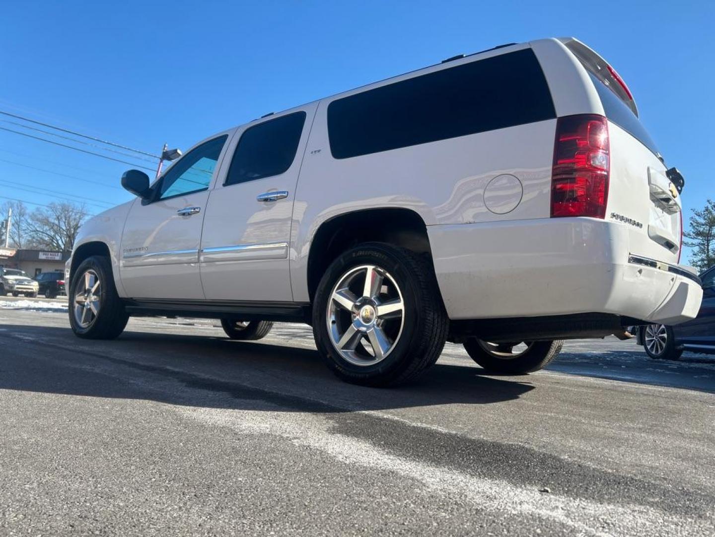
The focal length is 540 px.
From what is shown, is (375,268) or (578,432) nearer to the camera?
(578,432)

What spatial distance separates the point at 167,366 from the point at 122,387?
92 centimetres

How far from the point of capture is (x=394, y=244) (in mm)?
3477

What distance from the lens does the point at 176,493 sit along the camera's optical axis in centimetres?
159

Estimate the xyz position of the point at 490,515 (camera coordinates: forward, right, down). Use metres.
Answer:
(1.48, 0.36, 0.68)

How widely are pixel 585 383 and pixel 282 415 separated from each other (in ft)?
9.67

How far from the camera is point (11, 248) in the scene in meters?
67.2

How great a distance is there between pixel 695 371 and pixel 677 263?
4.52m

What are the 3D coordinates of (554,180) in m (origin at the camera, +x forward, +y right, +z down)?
(2.81, 1.02, -0.46)

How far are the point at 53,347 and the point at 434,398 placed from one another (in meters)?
3.73

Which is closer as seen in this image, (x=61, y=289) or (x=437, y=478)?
(x=437, y=478)

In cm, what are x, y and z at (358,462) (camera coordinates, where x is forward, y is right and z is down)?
(191, 0, 68)

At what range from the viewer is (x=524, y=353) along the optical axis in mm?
4605

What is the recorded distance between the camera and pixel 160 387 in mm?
3178

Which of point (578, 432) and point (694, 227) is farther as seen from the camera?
point (694, 227)

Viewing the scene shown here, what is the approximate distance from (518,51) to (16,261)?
7574cm

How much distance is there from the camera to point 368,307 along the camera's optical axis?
3.43m

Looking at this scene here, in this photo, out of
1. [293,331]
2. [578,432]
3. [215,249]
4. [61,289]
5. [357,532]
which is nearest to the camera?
[357,532]

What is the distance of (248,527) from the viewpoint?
4.54ft

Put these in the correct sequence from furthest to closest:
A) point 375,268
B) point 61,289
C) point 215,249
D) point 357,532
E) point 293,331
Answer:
point 61,289, point 293,331, point 215,249, point 375,268, point 357,532

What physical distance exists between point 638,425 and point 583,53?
2.27 meters

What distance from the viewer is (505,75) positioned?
10.5ft

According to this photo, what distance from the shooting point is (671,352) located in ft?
28.8
